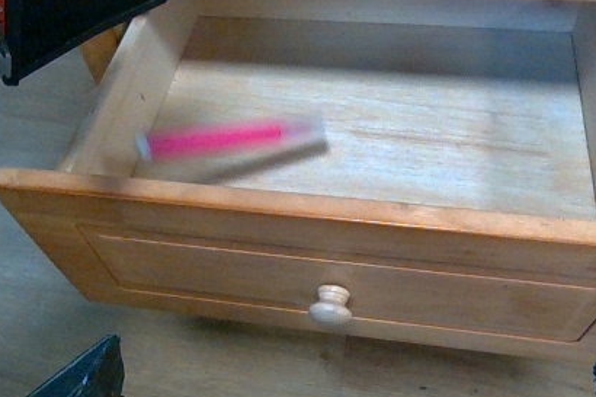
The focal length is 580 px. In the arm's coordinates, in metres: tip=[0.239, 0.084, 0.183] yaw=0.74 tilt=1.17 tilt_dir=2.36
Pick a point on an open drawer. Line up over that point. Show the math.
Open drawer: at (358, 284)
Spot straight below the gripper: below the image
Gap right in the image ≈ 0.006 m
Gap up in the image ≈ 0.119 m
Image right, in the arm's axes = (cos(yaw), sin(yaw)) = (cos(0.74), sin(0.74)) = (0.738, 0.674)
Image up, in the arm's axes = (-sin(yaw), cos(yaw)) = (-0.674, 0.738)
Move = gap right · image right + gap up · image up = 0.006 · (0.738, 0.674) + 0.119 · (-0.674, 0.738) = (-0.076, 0.092) m
New position = tip + move = (0.239, 0.084) + (-0.076, 0.092) = (0.163, 0.176) m
Distance to move = √((-0.076)² + 0.092²) = 0.119 m
Already lined up (within 0.02 m)? 0.119 ≥ 0.02, so no
